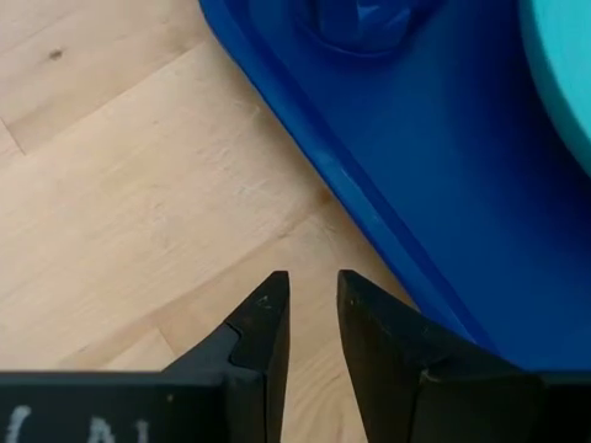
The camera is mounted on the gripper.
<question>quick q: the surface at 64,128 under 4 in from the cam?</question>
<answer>no</answer>
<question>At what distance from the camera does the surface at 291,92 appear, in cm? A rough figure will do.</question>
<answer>16 cm</answer>
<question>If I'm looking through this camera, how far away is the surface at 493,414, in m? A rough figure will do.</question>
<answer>0.04 m</answer>
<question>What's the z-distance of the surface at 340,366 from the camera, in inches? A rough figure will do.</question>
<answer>6 in</answer>
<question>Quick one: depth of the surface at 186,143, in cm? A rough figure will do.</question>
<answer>17 cm</answer>
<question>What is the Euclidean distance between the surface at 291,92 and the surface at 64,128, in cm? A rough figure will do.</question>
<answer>10 cm</answer>
